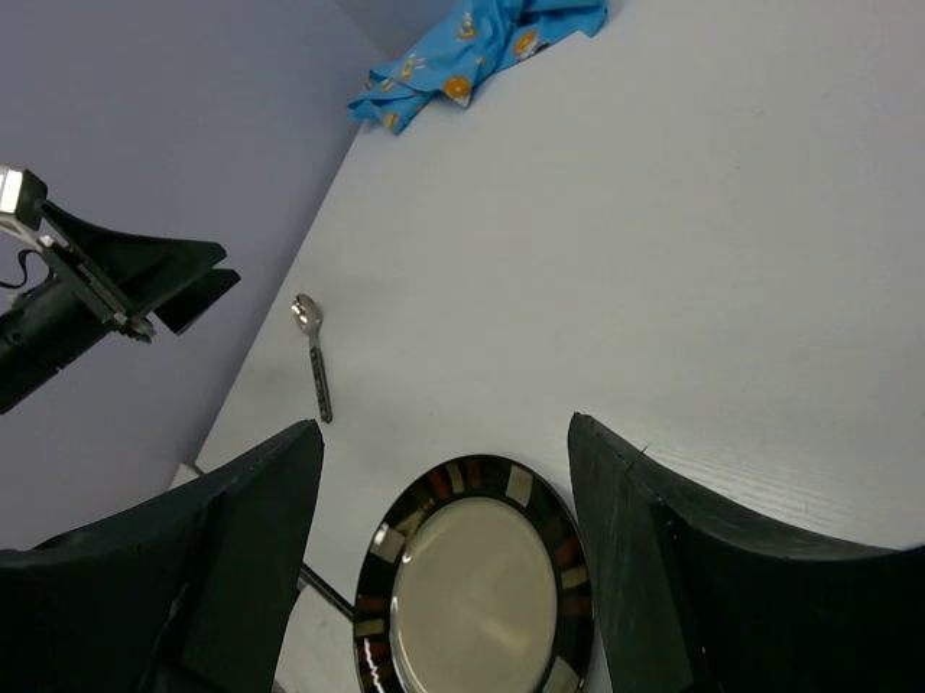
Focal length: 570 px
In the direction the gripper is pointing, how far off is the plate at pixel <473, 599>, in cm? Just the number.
5.1
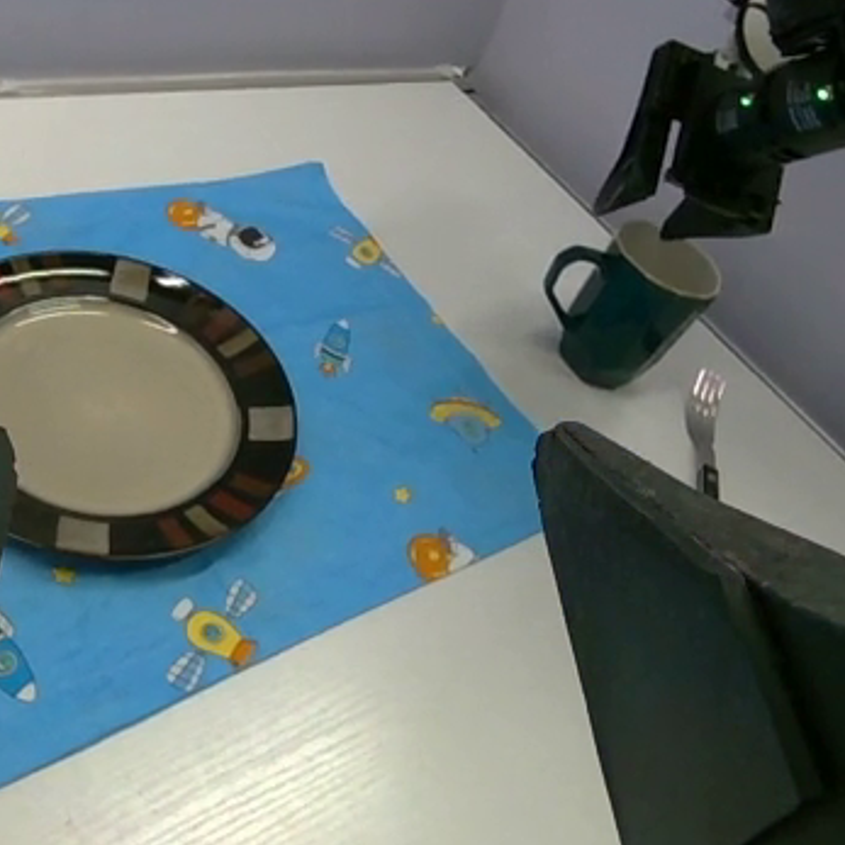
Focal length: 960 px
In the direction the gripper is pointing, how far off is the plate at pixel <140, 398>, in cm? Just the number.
23.8
